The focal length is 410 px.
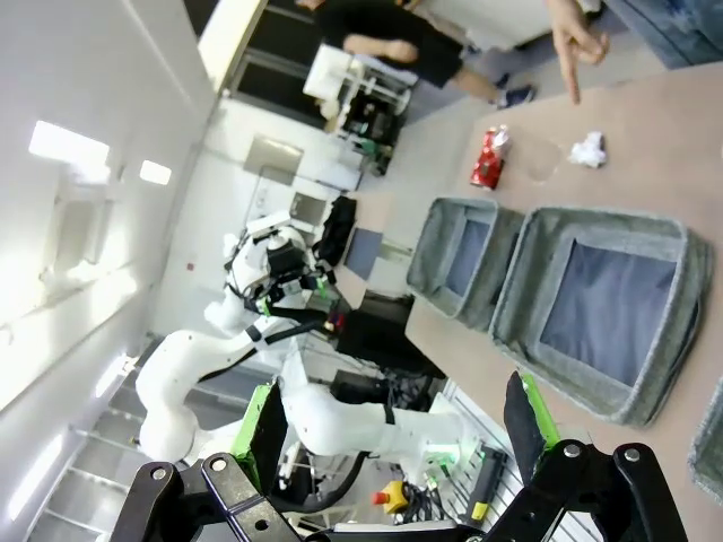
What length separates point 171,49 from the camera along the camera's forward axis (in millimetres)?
3272

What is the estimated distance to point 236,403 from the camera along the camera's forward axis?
17.318 ft

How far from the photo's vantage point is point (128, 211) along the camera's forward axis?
3.676 meters

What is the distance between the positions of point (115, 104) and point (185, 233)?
3.044 m

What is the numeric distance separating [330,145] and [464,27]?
10.947 feet

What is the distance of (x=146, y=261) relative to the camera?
4.739m

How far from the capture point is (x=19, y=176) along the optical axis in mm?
1623

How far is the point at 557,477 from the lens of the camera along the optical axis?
84mm

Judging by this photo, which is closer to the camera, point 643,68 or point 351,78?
point 643,68

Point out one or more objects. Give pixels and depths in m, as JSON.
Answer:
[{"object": "red can", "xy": [491, 158], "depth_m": 0.829}]

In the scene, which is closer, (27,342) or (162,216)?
(27,342)

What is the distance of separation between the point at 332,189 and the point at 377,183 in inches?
32.32

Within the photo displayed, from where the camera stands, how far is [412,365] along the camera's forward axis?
210.3cm

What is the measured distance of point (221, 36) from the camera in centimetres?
434.3

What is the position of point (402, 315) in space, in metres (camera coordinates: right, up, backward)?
(0.191, -0.179, -2.104)

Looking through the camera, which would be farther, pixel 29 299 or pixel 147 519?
pixel 29 299

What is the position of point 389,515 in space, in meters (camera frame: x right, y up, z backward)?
(0.069, -0.681, -1.062)

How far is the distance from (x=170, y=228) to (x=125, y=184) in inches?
81.87
